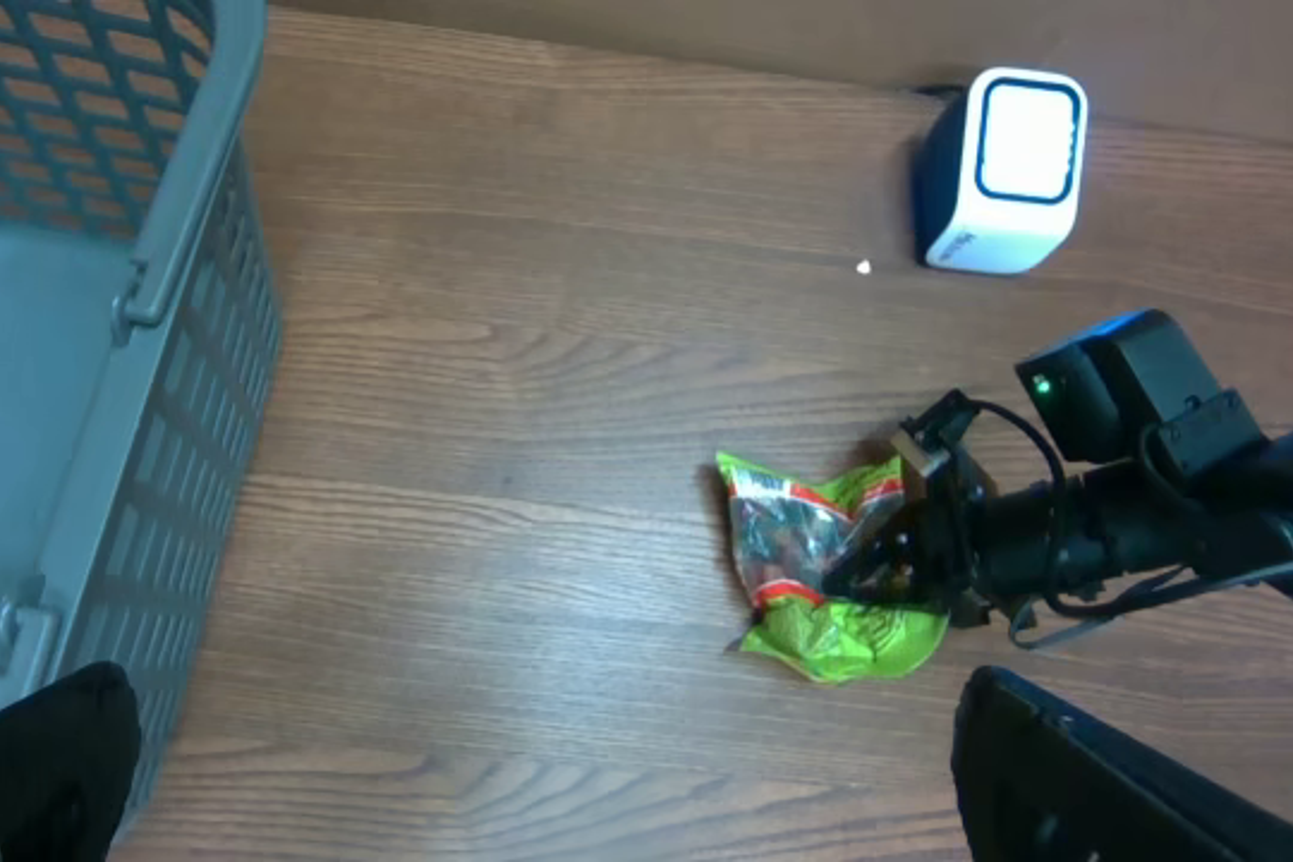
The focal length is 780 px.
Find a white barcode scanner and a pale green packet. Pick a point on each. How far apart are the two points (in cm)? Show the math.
White barcode scanner: at (1002, 156), depth ≈ 54.5 cm
Pale green packet: at (800, 523), depth ≈ 51.0 cm
Difference in the image plane ≈ 29.8 cm
Depth difference = 54.5 − 51.0 = 3.5 cm
Straight-line distance = √(difference in the image plane² + depth difference²) = √(29.8² + 3.5²) = 30.0 cm
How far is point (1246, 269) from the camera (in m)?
0.624
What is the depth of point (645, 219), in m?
0.590
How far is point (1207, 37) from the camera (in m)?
0.569
